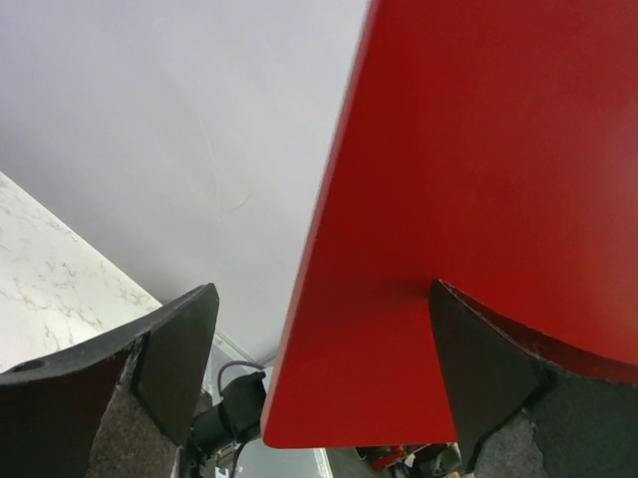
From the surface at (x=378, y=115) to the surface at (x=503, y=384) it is 0.084 m.
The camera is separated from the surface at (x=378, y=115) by 0.123 m.
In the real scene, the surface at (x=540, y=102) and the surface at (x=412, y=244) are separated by 0.066 m, point to point.
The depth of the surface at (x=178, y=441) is 0.110 m.
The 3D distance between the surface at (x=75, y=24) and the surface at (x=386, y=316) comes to 0.624 m.
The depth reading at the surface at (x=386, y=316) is 0.156 m.
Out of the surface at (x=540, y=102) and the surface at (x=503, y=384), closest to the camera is the surface at (x=503, y=384).
